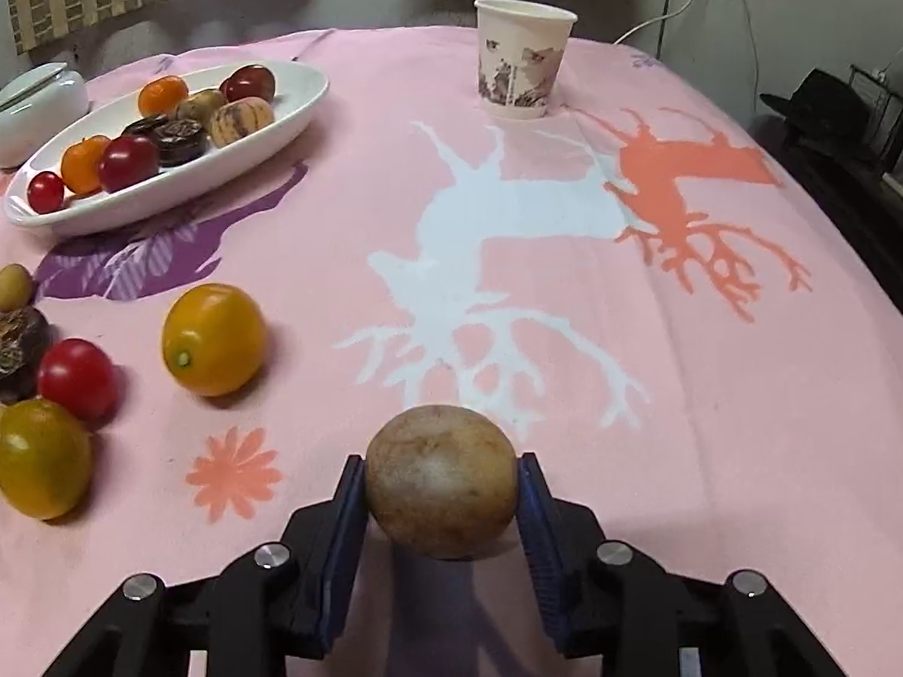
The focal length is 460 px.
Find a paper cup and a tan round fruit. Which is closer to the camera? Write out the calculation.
Paper cup: pixel (522, 59), depth ≈ 26.5 cm
Tan round fruit: pixel (440, 481), depth ≈ 10.2 cm
Compare the depths: 10.2 < 26.5
Closer: tan round fruit
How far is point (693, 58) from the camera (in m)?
0.815
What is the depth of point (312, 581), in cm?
7.2
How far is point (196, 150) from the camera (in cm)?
25.3
